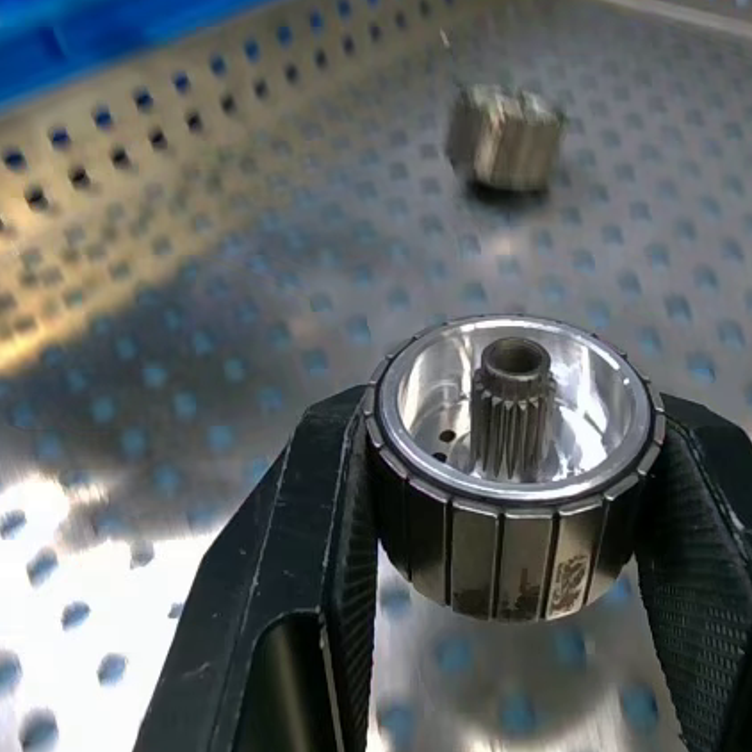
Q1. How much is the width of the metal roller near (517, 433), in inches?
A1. 1.2 in

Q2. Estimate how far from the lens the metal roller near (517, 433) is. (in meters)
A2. 0.080 m

